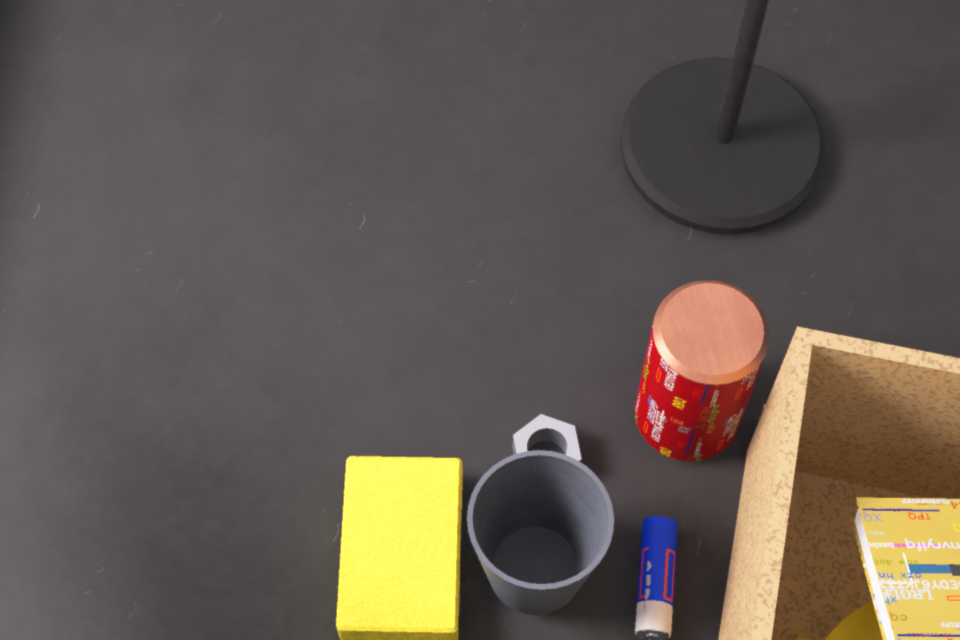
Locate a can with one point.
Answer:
[700, 369]

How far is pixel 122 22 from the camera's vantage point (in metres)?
1.13

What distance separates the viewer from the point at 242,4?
44.81 inches

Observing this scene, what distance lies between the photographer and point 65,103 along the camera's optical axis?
1098mm

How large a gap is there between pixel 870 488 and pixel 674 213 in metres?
0.22

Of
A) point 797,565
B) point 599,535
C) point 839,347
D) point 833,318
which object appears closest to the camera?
point 839,347

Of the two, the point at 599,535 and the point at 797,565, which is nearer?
the point at 599,535

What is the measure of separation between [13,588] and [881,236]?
23.65 inches

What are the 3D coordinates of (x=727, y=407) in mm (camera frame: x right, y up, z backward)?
(143, -50, -903)

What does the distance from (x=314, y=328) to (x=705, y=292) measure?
268mm

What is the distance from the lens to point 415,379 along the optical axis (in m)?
1.00

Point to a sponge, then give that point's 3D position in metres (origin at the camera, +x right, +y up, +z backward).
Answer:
(400, 549), at (-0.046, -0.134, -0.915)

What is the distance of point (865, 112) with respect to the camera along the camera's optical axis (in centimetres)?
109.6

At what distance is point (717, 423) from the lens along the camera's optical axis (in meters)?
0.92

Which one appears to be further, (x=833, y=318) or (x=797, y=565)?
(x=833, y=318)

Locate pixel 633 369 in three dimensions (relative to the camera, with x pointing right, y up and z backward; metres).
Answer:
(0.098, -0.032, -1.005)

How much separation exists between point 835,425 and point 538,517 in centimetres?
18.4

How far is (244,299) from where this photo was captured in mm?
1027

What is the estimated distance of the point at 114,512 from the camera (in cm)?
95.9
